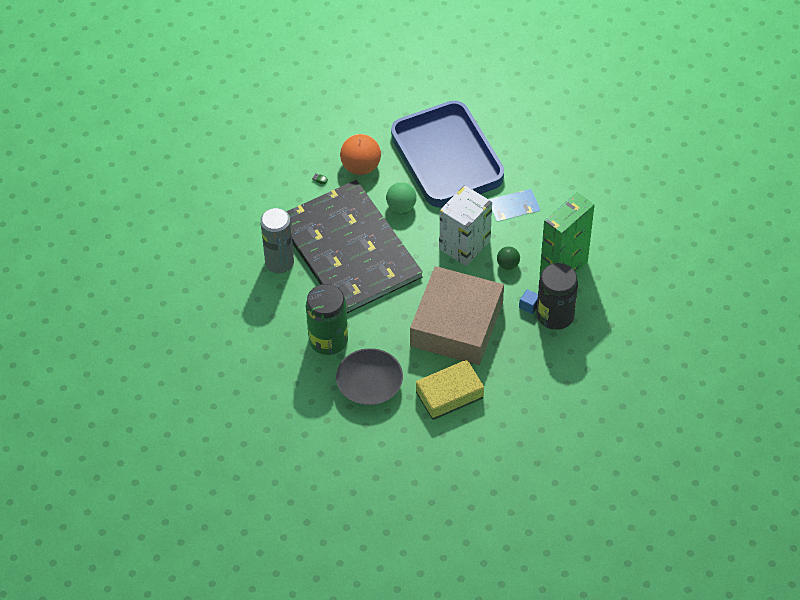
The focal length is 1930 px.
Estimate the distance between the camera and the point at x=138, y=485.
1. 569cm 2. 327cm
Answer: 2.
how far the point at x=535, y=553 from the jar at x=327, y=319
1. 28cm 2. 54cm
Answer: 2.
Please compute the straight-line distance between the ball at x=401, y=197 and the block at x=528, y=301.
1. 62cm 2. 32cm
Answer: 2.
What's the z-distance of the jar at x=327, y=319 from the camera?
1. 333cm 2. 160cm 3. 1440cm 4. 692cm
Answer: 1.
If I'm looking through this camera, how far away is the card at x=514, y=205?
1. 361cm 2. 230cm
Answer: 1.
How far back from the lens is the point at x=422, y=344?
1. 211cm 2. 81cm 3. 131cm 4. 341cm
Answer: 4.
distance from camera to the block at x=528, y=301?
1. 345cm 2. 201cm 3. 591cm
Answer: 1.
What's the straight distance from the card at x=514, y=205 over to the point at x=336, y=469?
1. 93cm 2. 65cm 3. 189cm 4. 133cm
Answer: 2.
